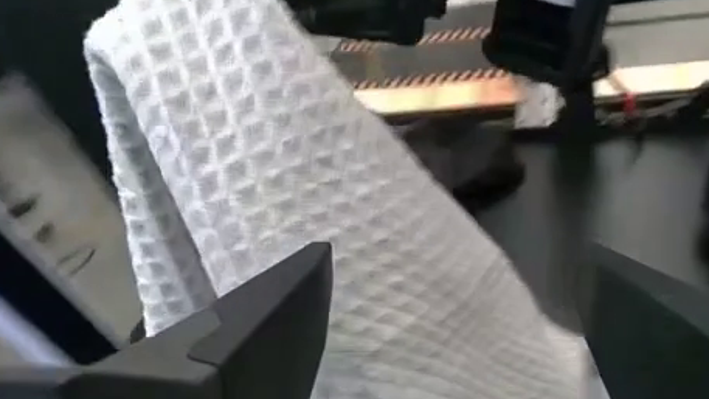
- Where along the depth axis is the spot at pixel (x=126, y=319), counting from the camera? Answer in a sentence.
- The camera is separated from the spot at pixel (x=126, y=319) by 194.4 cm.
- From where the camera stands, is the spot at pixel (x=205, y=331) or the spot at pixel (x=287, y=267) closer? Answer in a sentence.
- Between the spot at pixel (x=205, y=331) and the spot at pixel (x=287, y=267), the one closer to the camera is the spot at pixel (x=205, y=331).
- Depth reading at the spot at pixel (x=64, y=151)? Answer in a sentence.
- The distance between the lens and the spot at pixel (x=64, y=151) is 325.7 cm.
- How far does the spot at pixel (x=20, y=179) lie from the point of view of this shot? Answer in a sentence.
- The spot at pixel (x=20, y=179) is at a depth of 310.5 cm.
- Under 6 cm from the camera, the spot at pixel (x=227, y=168)?
- No.
- Give me the range from the camera to the spot at pixel (x=205, y=17). Answer in a sentence.
- The distance between the camera and the spot at pixel (x=205, y=17) comes out to 12.4 cm.
- What is the direct line distance between the spot at pixel (x=126, y=319) and the spot at pixel (x=227, y=168)? Answer in a sentence.
- A straight line from the spot at pixel (x=126, y=319) to the spot at pixel (x=227, y=168) would be 203.6 cm long.
